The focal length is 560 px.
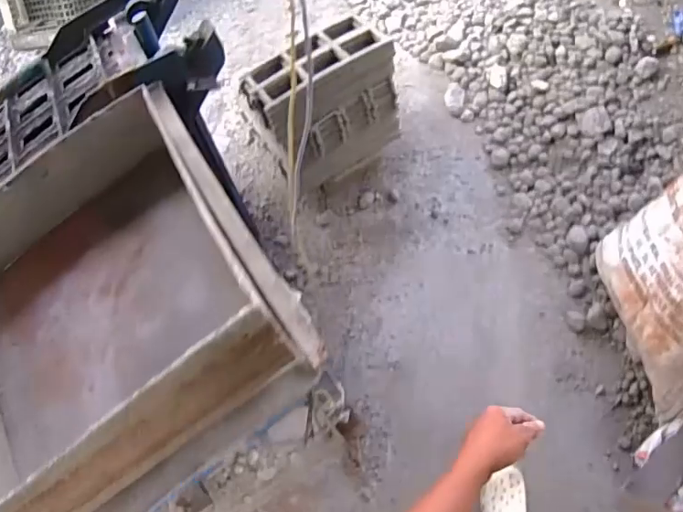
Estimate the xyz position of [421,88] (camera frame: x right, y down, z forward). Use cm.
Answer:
(26.3, -61.7, 199.5)

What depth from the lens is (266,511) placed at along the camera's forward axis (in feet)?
4.340

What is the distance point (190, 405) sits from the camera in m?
0.583

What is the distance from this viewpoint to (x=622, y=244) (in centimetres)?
122.5

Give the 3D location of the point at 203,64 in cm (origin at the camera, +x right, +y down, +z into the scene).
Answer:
(-27.5, -35.6, 99.5)

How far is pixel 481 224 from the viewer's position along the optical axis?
1656 millimetres

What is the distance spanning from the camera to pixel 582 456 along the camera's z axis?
1.238 metres

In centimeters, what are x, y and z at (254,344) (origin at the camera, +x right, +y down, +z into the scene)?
(-9.2, 8.8, 57.8)

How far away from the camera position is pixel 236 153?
6.454 ft

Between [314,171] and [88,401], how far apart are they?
43.38 inches

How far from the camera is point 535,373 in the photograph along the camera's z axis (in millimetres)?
1393

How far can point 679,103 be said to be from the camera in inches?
57.63

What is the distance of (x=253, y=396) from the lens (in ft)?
2.070
